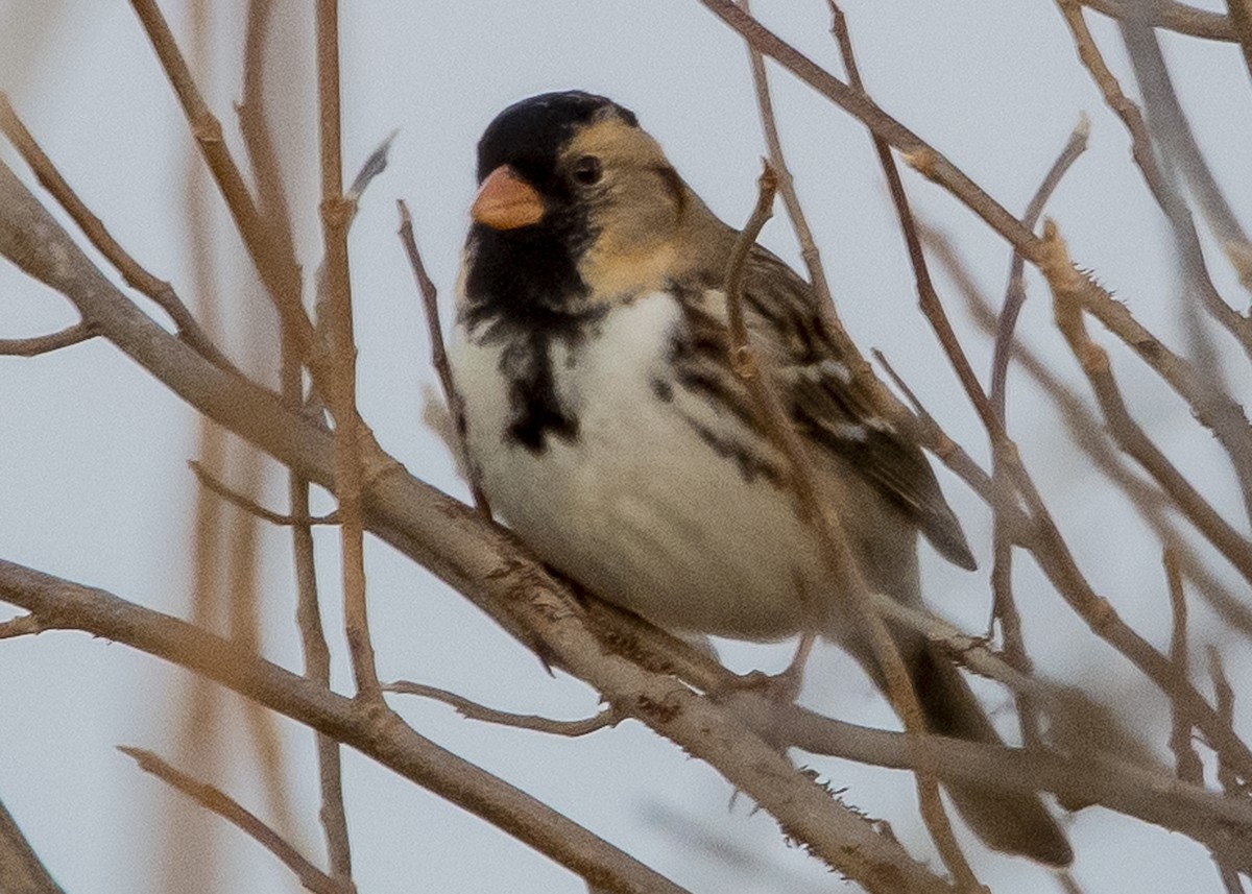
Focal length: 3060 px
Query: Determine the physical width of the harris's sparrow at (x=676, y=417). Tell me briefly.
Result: My estimate is 69 mm.
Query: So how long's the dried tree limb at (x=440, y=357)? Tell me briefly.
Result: 55 mm.
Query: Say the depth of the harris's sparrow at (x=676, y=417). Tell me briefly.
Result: About 560 mm.
